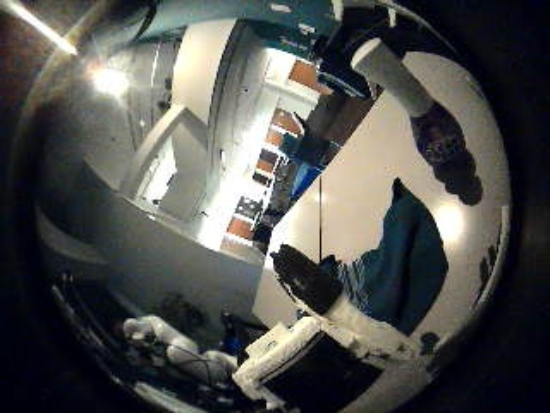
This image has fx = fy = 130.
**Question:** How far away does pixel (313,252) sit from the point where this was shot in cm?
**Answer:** 49 cm.

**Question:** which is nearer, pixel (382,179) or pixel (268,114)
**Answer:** Pixel (382,179).

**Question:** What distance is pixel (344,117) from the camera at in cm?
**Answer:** 246 cm.

